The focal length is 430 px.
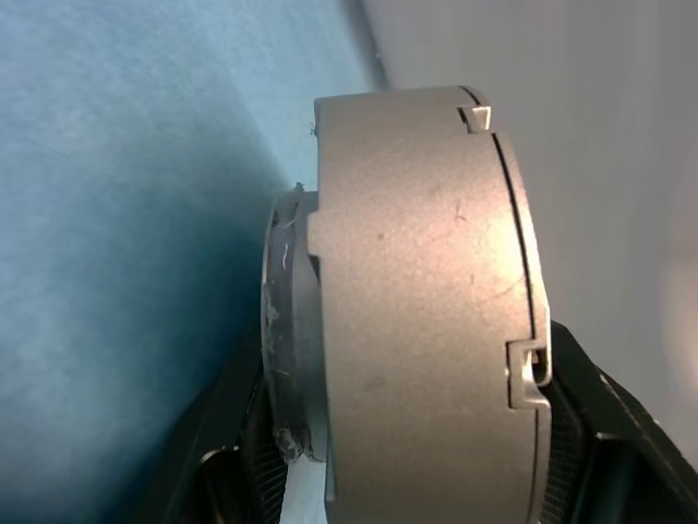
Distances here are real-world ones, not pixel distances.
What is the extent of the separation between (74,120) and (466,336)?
7.5 cm

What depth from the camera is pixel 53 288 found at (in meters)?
0.066

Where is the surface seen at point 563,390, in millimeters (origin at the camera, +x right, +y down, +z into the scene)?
(35, 20, 70)

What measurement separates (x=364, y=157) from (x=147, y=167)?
0.151 feet

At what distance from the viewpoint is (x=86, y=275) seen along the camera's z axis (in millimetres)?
70

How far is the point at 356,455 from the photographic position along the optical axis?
62mm

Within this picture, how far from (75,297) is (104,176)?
0.90 inches

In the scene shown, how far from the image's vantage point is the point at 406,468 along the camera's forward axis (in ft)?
0.198

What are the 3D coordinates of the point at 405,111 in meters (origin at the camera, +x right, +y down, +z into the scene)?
(0.010, -0.027, 0.074)

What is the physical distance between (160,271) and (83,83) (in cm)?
3.7

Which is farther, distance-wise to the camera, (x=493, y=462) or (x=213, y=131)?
(x=213, y=131)

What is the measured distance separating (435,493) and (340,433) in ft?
0.053

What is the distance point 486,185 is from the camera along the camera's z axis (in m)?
0.066

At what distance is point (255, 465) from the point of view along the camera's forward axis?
67mm

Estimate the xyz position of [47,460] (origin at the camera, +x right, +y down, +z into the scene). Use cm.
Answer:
(-4.4, 2.8, 6.1)

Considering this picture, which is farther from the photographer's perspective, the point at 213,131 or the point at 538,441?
the point at 213,131

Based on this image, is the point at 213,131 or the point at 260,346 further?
the point at 213,131

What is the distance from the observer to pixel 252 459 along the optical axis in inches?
2.63

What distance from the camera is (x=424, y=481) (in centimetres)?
6.1

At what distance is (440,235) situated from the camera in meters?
0.062
